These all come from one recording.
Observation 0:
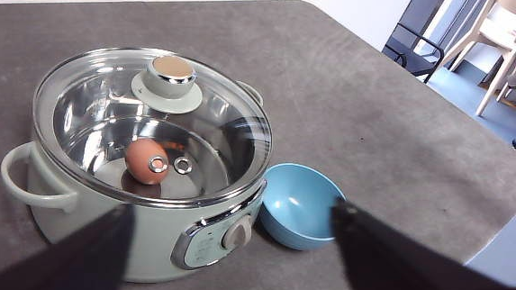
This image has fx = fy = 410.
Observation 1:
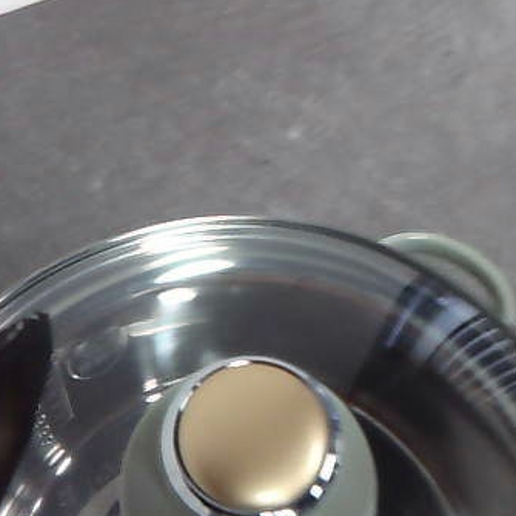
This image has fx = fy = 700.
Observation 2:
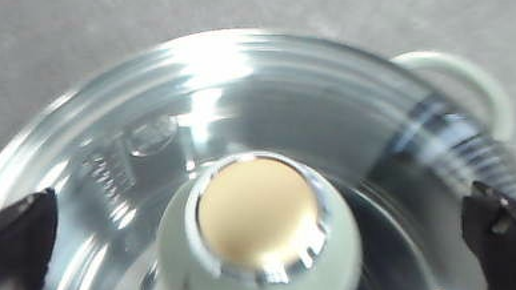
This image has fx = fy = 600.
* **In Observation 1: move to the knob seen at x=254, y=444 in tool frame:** Left 0 inches, down 2 inches, forward 1 inch
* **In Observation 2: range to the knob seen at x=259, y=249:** 7 inches
